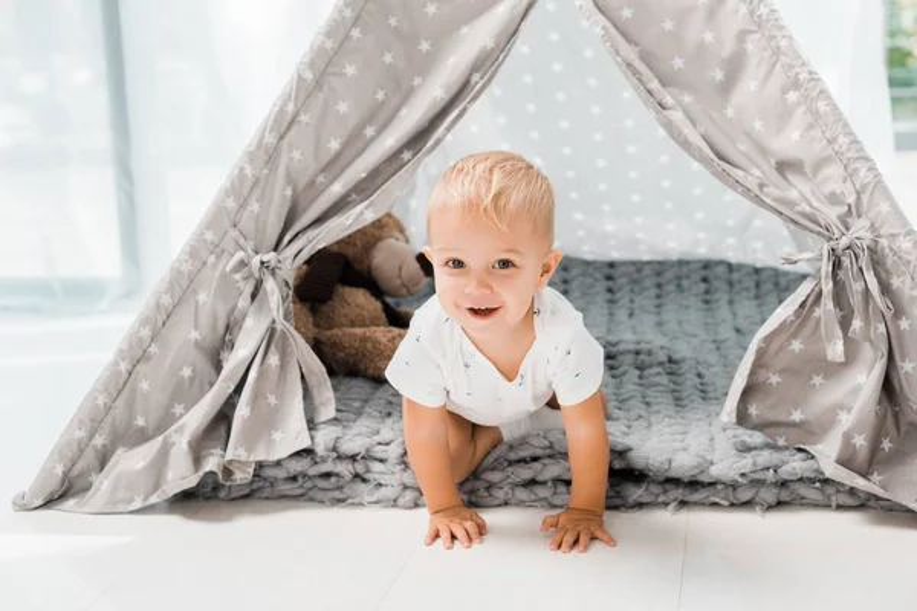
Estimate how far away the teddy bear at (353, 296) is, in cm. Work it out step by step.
Endpoints: (381, 216), (381, 380)
Physical span: about 32.6 cm
Span in pixels = 380 - 216 = 164 px
Focal length: about 1170 px
Distance from the camera = focal length * physical span / span in pixels = 1170 * 32.6 / 164 = 232.6 cm
